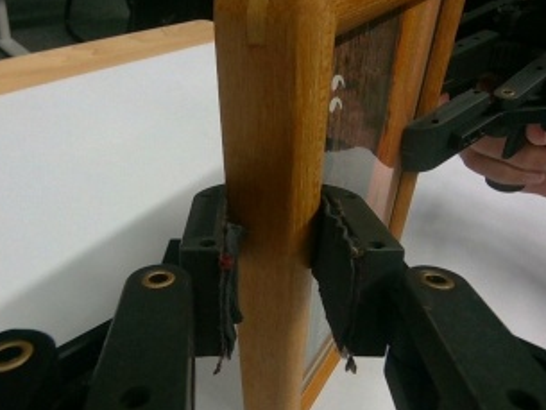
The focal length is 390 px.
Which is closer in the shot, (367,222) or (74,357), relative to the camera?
(74,357)

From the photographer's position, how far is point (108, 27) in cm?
191.2

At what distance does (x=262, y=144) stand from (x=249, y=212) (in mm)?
18

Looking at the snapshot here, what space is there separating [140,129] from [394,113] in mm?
220

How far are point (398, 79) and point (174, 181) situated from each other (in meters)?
0.178

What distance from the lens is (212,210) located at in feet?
0.291

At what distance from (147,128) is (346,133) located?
241 millimetres

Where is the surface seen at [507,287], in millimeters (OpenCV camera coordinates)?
(172, 61, 301)

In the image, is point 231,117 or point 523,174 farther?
point 523,174

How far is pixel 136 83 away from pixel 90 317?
0.248 m

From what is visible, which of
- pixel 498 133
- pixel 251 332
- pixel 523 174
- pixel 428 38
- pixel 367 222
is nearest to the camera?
pixel 367 222

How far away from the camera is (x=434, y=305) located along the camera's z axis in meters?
0.064

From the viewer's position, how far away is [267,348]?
111mm

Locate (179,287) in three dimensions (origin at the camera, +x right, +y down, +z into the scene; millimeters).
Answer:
(-16, 14, 66)

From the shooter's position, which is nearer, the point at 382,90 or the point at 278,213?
the point at 278,213

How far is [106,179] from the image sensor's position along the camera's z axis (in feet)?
0.843

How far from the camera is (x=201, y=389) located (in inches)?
7.05

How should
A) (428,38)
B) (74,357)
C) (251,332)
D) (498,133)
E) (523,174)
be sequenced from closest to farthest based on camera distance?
1. (74,357)
2. (251,332)
3. (428,38)
4. (498,133)
5. (523,174)

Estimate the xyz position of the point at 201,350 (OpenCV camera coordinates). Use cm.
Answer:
(-1.5, 3.0, 7.8)

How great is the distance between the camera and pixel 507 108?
17.1cm

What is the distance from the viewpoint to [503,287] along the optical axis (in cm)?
30.0

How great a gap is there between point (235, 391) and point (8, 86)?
1.090 feet

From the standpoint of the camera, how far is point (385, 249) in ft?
0.242
